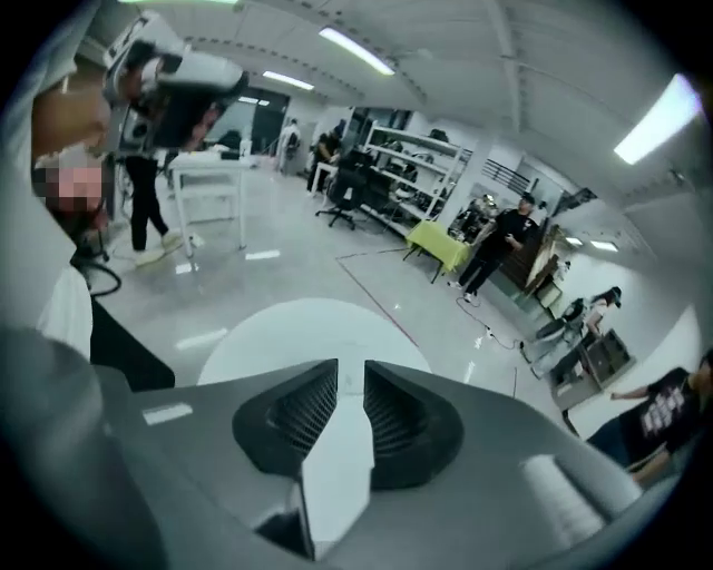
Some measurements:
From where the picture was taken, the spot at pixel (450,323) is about 174 centimeters away.
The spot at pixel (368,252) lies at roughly 230 centimeters from the camera.
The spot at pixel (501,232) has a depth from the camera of 178 centimeters.
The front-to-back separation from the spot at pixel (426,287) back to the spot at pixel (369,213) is 156 centimeters.
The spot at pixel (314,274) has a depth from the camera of 159 centimeters.
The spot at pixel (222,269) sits 122 centimeters from the camera.
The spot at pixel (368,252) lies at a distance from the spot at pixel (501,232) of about 186 centimeters.
